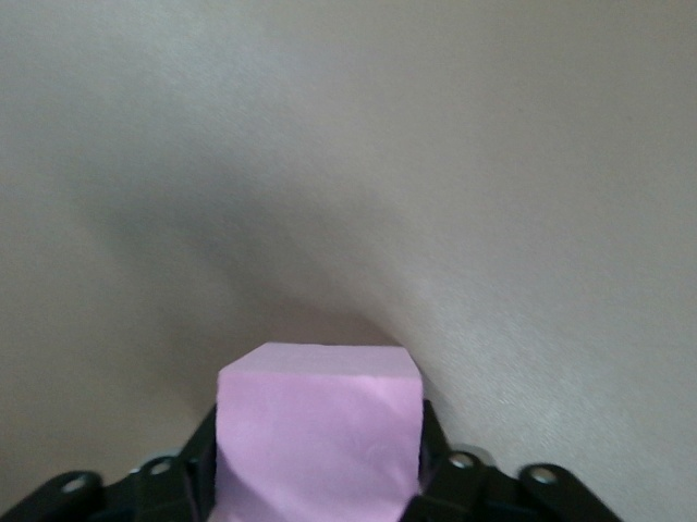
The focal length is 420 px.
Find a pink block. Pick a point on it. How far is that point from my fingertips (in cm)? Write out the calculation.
Where the fingertips would meet: at (323, 415), depth ≈ 16.4 cm
Pink block: at (320, 421), depth ≈ 12.2 cm
Ahead = object depth - fingertip depth = 12.2 - 16.4 = -4.2 cm
Right of the fingertips ≈ 0.2 cm
Down from the fingertips ≈ -1.4 cm
Distance = √(ahead² + right² + down²) = √((-4.2)² + 0.2² + (-1.4)²) = 4.4 cm
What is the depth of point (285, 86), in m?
0.19
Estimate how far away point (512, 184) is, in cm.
18.2
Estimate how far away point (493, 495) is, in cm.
10.4
